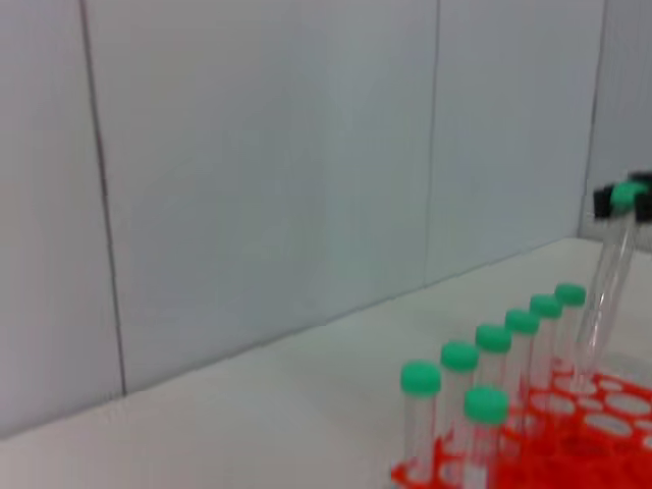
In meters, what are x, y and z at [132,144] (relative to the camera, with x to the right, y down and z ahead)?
(-0.143, -0.079, 0.479)

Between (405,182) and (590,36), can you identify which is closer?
(405,182)

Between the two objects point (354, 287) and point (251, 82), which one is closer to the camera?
point (251, 82)

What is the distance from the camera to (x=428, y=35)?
0.663m

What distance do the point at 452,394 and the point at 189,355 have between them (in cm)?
28.8

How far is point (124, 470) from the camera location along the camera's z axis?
42.9 centimetres

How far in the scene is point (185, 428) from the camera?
479 mm

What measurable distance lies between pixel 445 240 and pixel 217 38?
39.6 cm

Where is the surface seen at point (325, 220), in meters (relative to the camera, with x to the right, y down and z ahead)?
(0.006, -0.027, 0.631)

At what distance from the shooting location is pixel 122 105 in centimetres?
46.6

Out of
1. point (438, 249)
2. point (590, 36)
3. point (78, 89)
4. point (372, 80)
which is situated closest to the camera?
point (78, 89)

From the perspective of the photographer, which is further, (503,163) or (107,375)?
(503,163)

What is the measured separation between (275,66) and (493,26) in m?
0.321

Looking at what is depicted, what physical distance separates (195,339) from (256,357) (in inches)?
2.53

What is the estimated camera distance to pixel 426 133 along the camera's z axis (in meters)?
0.701

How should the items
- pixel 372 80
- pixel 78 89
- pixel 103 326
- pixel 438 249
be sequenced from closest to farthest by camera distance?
pixel 78 89 → pixel 103 326 → pixel 372 80 → pixel 438 249

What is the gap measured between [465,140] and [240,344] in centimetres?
36.8

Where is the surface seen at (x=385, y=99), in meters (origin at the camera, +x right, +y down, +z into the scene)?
(0.069, -0.154, 0.645)

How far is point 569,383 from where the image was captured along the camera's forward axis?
44.9 centimetres

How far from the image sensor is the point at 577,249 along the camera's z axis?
0.930m

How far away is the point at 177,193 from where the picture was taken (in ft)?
1.684

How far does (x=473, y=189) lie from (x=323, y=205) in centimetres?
25.1

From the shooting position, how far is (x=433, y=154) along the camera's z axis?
718mm
